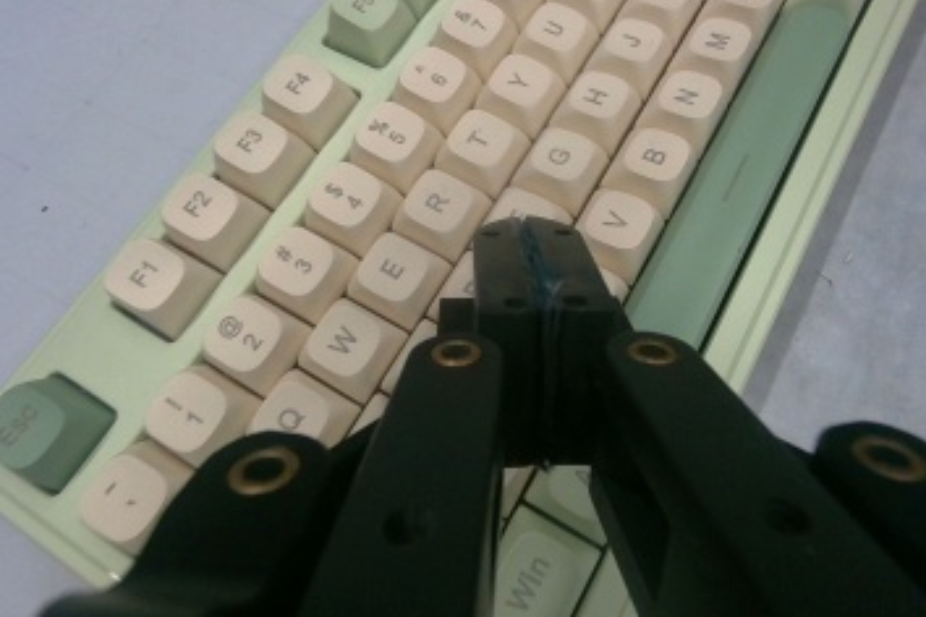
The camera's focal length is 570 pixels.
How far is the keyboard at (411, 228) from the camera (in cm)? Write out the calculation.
True span ≈ 21.1 cm
Edge pixels: (43, 342), (880, 83)
Span in the image = sqrt((880 - 43)^2 + (342 - 83)^2) = 876 px
Depth = focal length * true span / span in the image = 570 * 21.1 / 876 = 13.7 cm
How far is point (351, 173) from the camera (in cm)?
13.0
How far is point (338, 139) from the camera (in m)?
0.141
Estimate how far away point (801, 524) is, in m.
0.052
